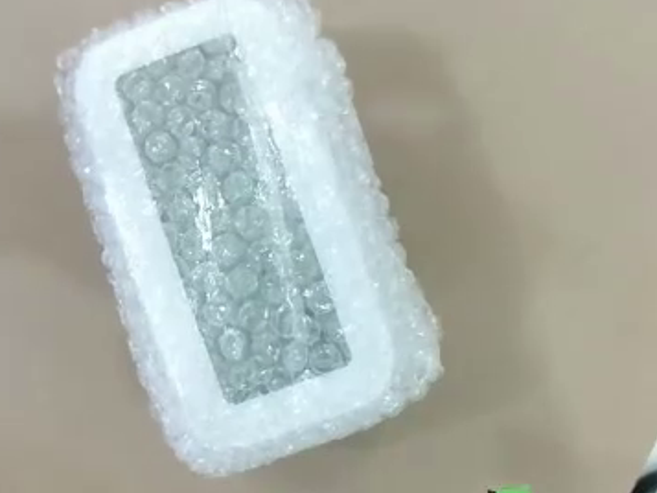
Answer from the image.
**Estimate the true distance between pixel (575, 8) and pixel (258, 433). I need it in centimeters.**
Approx. 20.0 cm.

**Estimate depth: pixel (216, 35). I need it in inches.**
Approx. 7.8 in.

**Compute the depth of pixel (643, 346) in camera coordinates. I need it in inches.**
Approx. 10.3 in.

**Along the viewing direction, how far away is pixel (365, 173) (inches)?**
Approx. 7.9 in.

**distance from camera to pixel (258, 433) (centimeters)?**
Approx. 19.3 cm.

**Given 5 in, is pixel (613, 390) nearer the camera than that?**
No.

